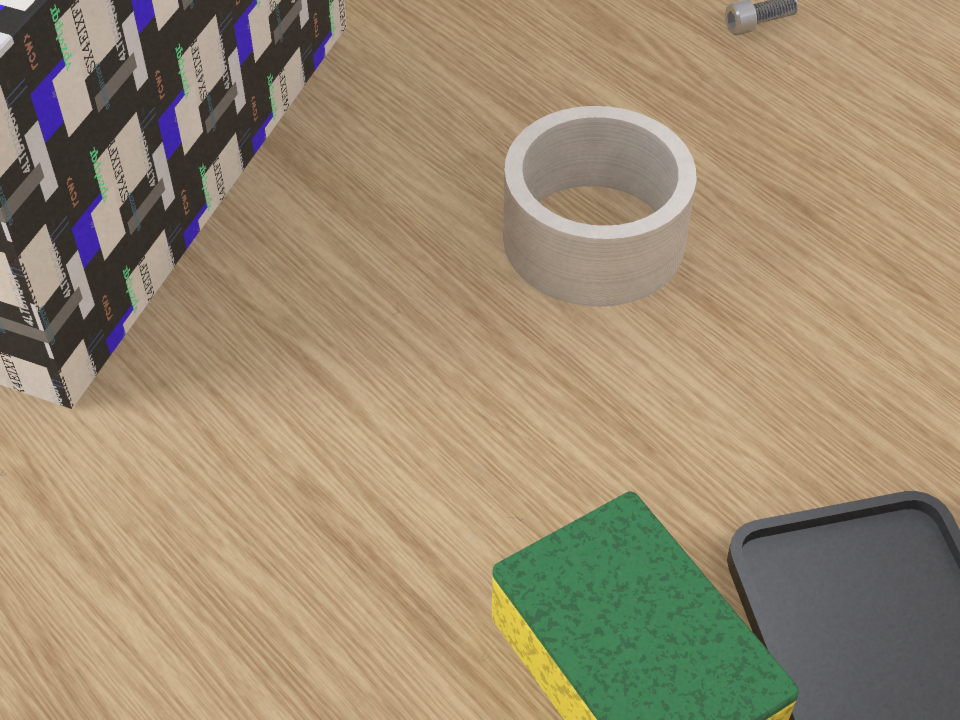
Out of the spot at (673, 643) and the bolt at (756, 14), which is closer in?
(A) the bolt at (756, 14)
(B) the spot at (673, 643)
B
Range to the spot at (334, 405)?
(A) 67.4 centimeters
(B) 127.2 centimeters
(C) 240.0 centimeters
A
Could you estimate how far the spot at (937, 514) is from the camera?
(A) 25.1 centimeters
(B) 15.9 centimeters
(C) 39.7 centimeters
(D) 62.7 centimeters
D
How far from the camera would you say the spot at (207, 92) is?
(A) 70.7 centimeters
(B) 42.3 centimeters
A
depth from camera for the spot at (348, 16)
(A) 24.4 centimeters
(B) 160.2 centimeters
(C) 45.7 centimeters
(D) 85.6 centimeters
D
